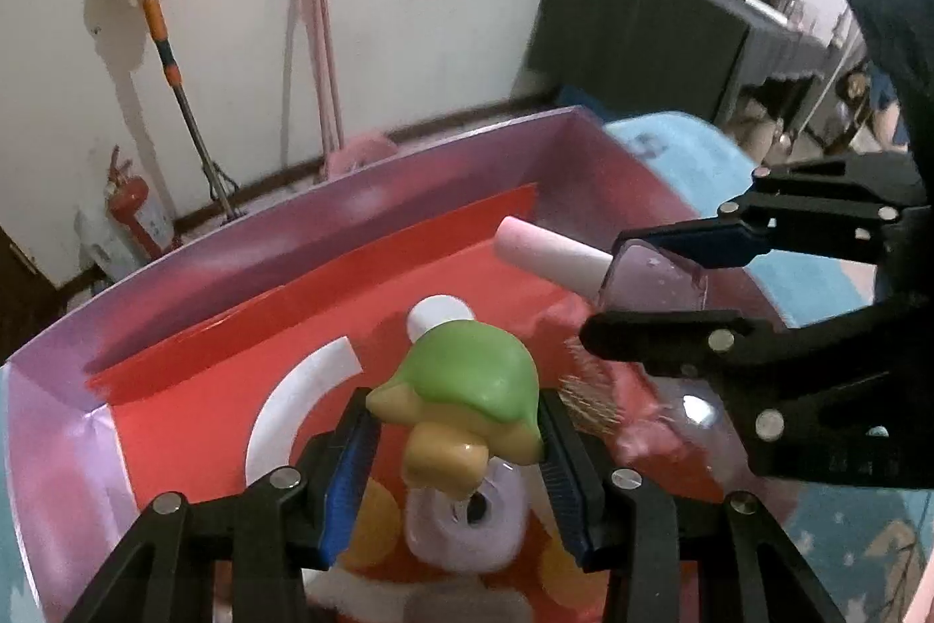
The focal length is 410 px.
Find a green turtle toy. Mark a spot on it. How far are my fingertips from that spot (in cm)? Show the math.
Where the fingertips would meet: at (452, 401), depth ~ 13.1 cm
Green turtle toy: at (465, 385), depth ~ 9.2 cm
Forward = object depth - fingertip depth = 9.2 - 13.1 = -3.9 cm
Right of the fingertips ~ 0.3 cm
Down from the fingertips ~ -1.4 cm
Total distance = sqrt(forward**2 + right**2 + down**2) = sqrt((-3.9)**2 + 0.3**2 + (-1.4)**2) = 4.2 cm
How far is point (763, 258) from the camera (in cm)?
24.9
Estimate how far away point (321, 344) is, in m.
0.187
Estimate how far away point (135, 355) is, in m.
0.147
